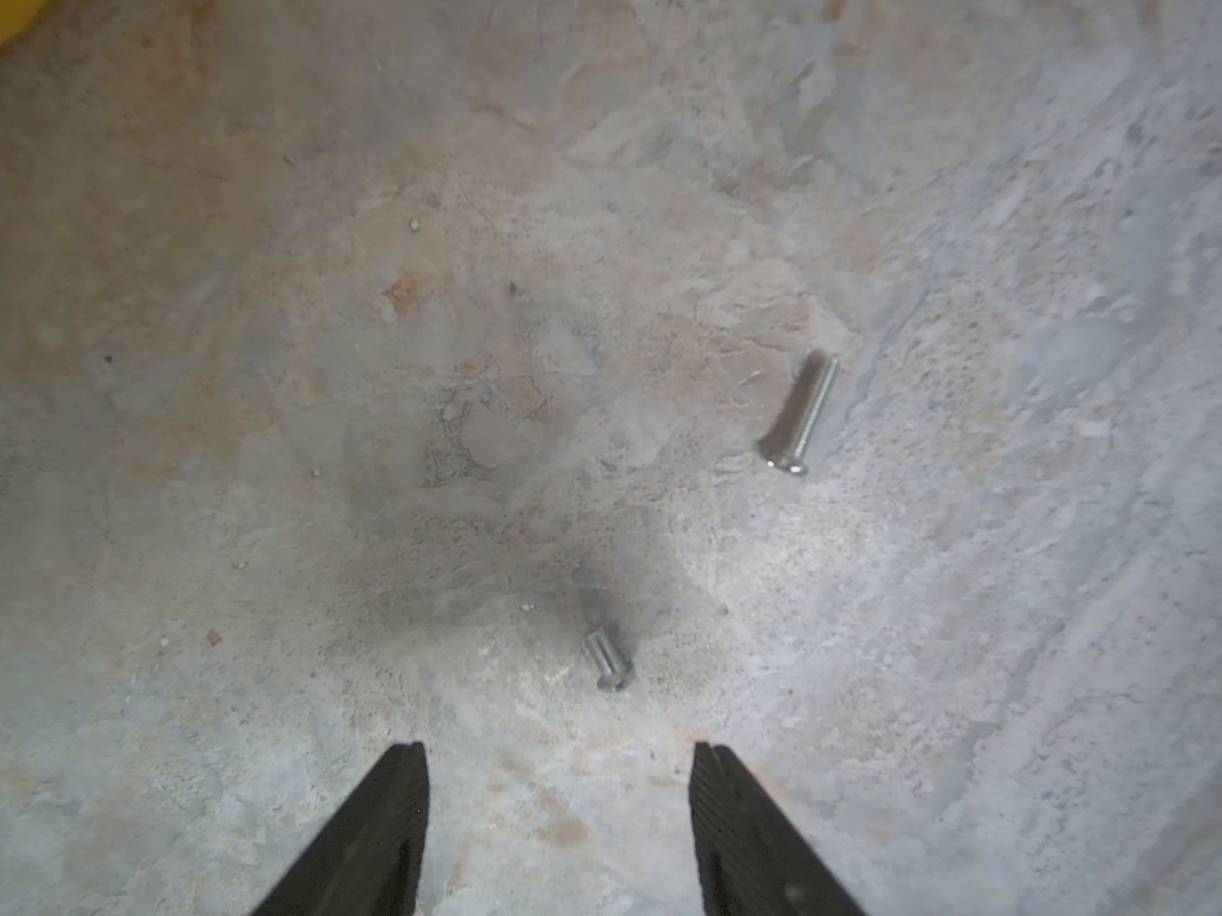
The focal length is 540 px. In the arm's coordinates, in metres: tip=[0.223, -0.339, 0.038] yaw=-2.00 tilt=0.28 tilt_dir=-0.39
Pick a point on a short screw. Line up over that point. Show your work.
Short screw: at (608, 660)
Spot straight below the gripper: (565, 681)
Offset right in the image ≈ 0.009 m
Offset up in the image ≈ 0.005 m
Image right, in the arm's axes = (cos(yaw), sin(yaw)) = (cos(-2.00), sin(-2.00)) = (-0.416, -0.909)
Image up, in the arm's axes = (-sin(yaw), cos(yaw)) = (0.909, -0.416)
Move = offset right × image right + offset up × image up = 0.009 × (-0.416, -0.909) + 0.005 × (0.909, -0.416) = (0.001, -0.010) m
Goal = tip + move = (0.223, -0.339) + (0.001, -0.010) = (0.224, -0.349) m
Distance to move = √(0.001² + (-0.010)²) = 0.010 m
Already lined up (within 0.02 m)? 0.010 < 0.02, so yes
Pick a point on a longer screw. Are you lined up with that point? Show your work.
Longer screw: at (800, 412)
Spot straight below the gripper: (565, 681)
Offset right in the image ≈ 0.046 m
Offset up in the image ≈ 0.055 m
Image right, in the arm's axes = (cos(yaw), sin(yaw)) = (cos(-2.00), sin(-2.00)) = (-0.416, -0.909)
Image up, in the arm's axes = (-sin(yaw), cos(yaw)) = (0.909, -0.416)
Move = offset right × image right + offset up × image up = 0.046 × (-0.416, -0.909) + 0.055 × (0.909, -0.416) = (0.031, -0.065) m
Goal = tip + move = (0.223, -0.339) + (0.031, -0.065) = (0.254, -0.404) m
Distance to move = √(0.031² + (-0.065)²) = 0.072 m
Lined up (within 0.02 m)? 0.072 ≥ 0.02, so no
